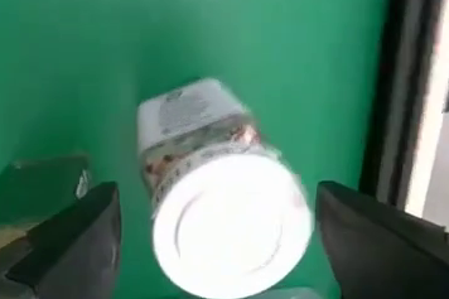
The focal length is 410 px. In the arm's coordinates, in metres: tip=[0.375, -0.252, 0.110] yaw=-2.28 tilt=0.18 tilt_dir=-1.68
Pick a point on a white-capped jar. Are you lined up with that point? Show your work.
White-capped jar: at (225, 205)
Where the gripper would land: (226, 201)
Gap right in the picture ~ -0.001 m
Gap up in the picture ~ 0.001 m
Picture right, in the arm's axes = (cos(yaw), sin(yaw)) = (cos(-2.28), sin(-2.28)) = (-0.651, -0.759)
Picture up, in the arm's axes = (-sin(yaw), cos(yaw)) = (0.759, -0.651)
Move = gap right * picture right + gap up * picture up = -0.001 * (-0.651, -0.759) + 0.001 * (0.759, -0.651) = (0.001, 0.000) m
Target = tip + move = (0.375, -0.252) + (0.001, 0.000) = (0.376, -0.252) m
Distance to move = sqrt(0.001**2 + 0.000**2) = 0.001 m
Lined up (within 0.02 m)? 0.001 < 0.02, so yes
